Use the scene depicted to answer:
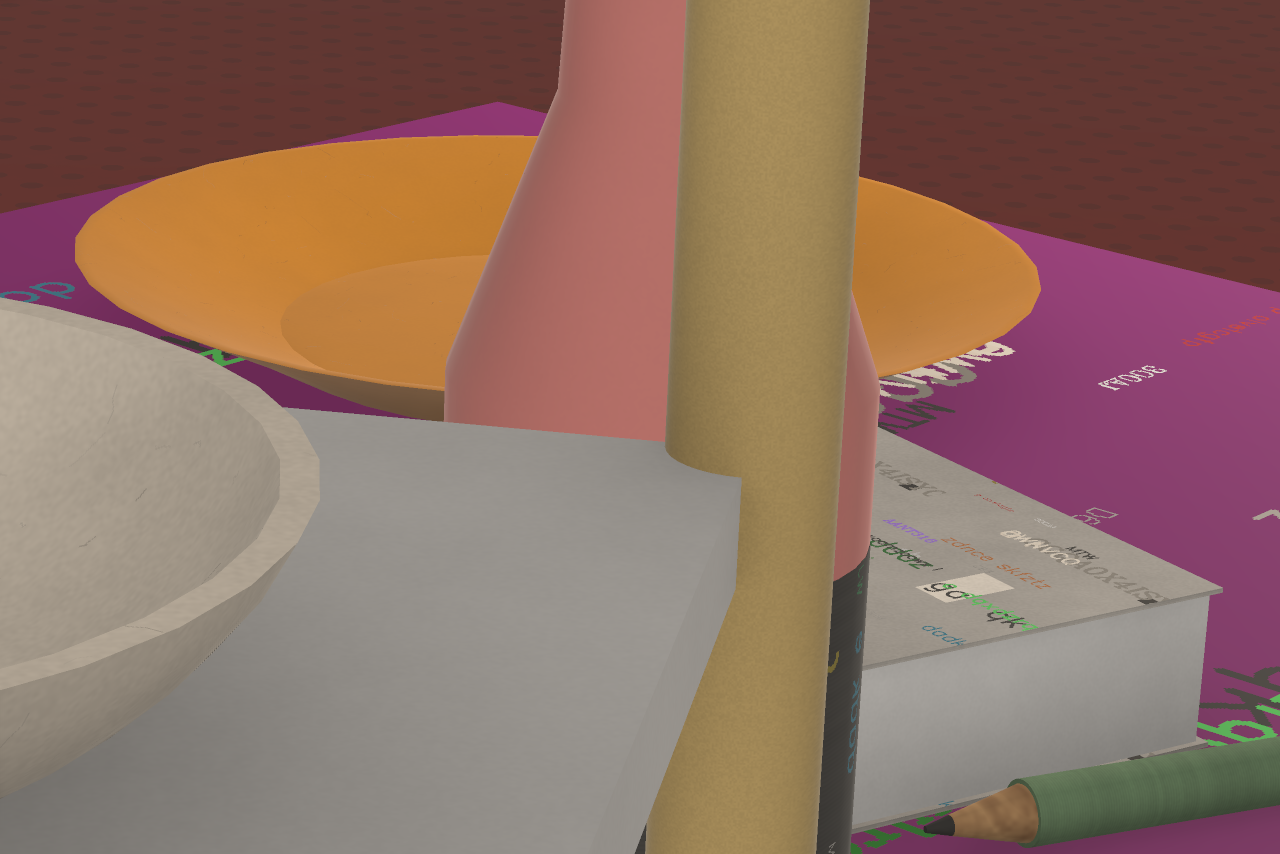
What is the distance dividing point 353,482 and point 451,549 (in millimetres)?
20

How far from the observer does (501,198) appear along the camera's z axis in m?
1.102

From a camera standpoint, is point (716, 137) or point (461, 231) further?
point (461, 231)

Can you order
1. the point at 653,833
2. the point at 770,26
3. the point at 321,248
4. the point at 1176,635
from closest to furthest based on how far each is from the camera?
the point at 770,26 → the point at 653,833 → the point at 1176,635 → the point at 321,248

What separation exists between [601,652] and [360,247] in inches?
29.65

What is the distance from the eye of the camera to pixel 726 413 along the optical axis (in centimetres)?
36.6

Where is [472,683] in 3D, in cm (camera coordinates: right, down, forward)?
(-1.4, 2.1, 31.5)

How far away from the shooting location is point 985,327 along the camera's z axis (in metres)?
0.968

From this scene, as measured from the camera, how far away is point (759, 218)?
1.180 feet

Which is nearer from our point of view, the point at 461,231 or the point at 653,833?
the point at 653,833

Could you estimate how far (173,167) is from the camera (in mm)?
3901

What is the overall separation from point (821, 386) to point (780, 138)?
0.025m

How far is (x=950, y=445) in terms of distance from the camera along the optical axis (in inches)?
37.34

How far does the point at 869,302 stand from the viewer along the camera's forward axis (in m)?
1.034

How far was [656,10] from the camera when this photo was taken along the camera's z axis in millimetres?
501

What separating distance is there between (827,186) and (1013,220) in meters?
3.510

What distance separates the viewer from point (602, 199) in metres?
0.506

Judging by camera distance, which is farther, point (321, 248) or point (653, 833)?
point (321, 248)

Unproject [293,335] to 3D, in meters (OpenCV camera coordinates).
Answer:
(-0.090, -0.024, 0.998)

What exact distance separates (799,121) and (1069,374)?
0.660 meters

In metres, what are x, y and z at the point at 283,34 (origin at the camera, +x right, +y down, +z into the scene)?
(-0.416, -0.458, 4.506)

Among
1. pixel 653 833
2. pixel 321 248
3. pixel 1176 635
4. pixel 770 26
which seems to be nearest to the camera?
pixel 770 26

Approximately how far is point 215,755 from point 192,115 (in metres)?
3.856
